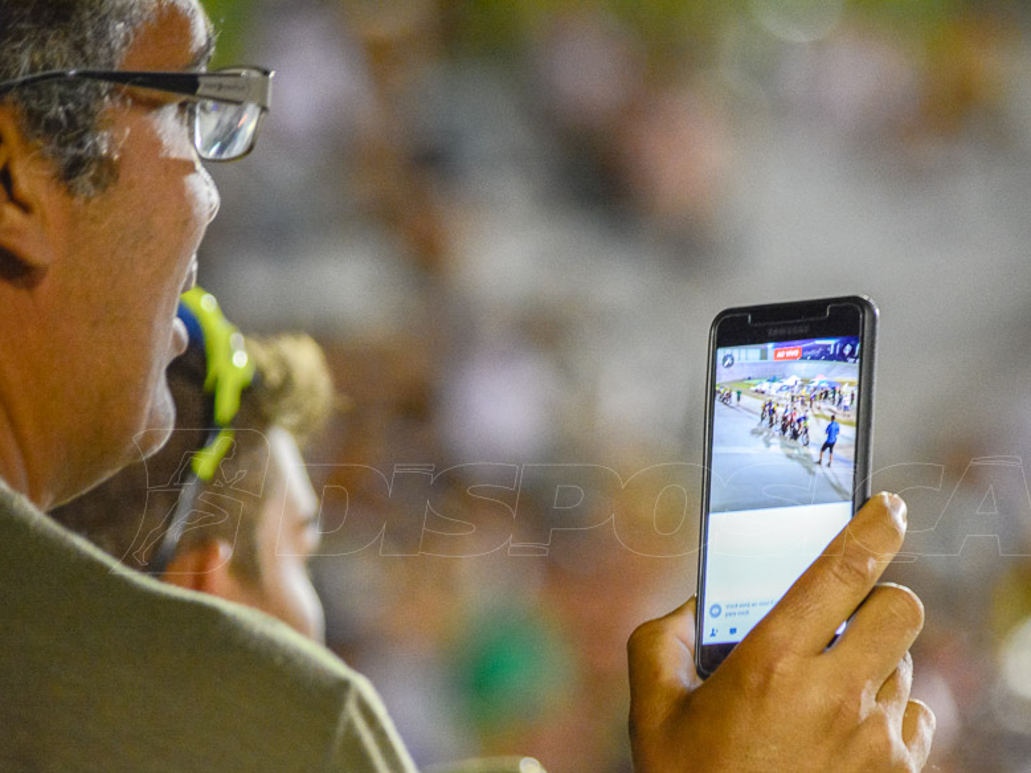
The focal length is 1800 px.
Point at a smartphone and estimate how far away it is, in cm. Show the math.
Position in the image: (780, 453)
Edge pixels: (707, 675), (823, 298)
Span in the image = sqrt((823 - 707)^2 + (675 - 298)^2) = 394 px
Actual span: about 9.5 cm
Distance = focal length * actual span / span in the image = 1800 * 9.5 / 394 = 43.4 cm
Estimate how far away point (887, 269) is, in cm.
48.8
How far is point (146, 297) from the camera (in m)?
0.442
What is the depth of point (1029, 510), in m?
0.488
